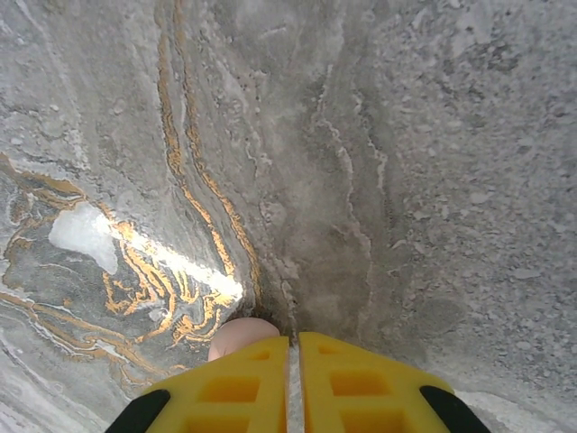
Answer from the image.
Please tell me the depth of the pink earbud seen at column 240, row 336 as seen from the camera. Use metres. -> 0.091 meters
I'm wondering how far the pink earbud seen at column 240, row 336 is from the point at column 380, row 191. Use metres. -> 0.051 meters
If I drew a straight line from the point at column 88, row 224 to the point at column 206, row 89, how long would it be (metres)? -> 0.050 meters
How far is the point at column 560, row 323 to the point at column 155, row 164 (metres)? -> 0.109 meters
